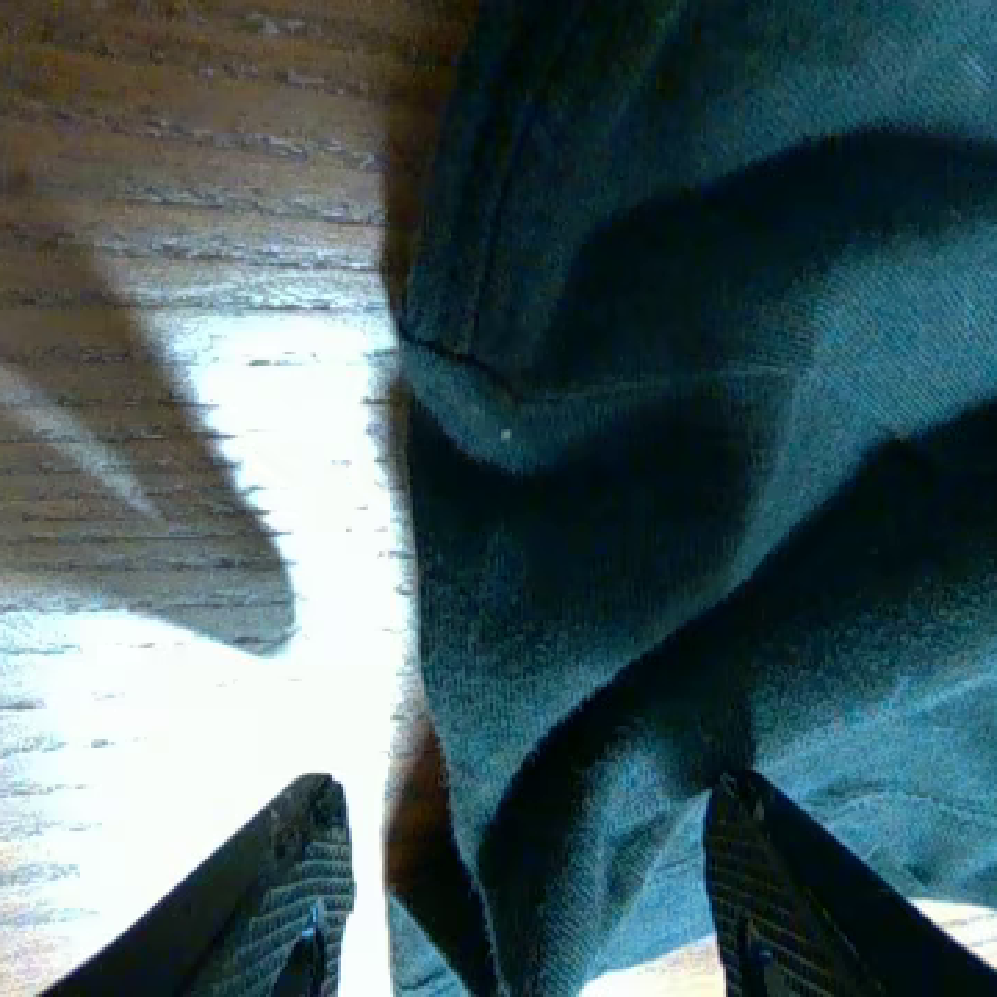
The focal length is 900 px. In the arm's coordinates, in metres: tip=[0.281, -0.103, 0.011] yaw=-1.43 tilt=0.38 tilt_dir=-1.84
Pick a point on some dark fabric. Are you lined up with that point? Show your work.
Dark fabric: pixel (906, 317)
Spot straight below the gripper: (485, 728)
Error right in the image ≈ 0.049 m
Error up in the image ≈ 0.044 m
Image right, in the arm's axes = (cos(yaw), sin(yaw)) = (cos(-1.43), sin(-1.43)) = (0.140, -0.990)
Image up, in the arm's axes = (-sin(yaw), cos(yaw)) = (0.990, 0.140)
Move = error right × image right + error up × image up = 0.049 × (0.140, -0.990) + 0.044 × (0.990, 0.140) = (0.050, -0.042) m
Goal = tip + move = (0.281, -0.103) + (0.050, -0.042) = (0.331, -0.145) m
Length of the move = √(0.050² + (-0.042)²) = 0.065 m
Lined up (within 0.02 m)? 0.065 ≥ 0.02, so no
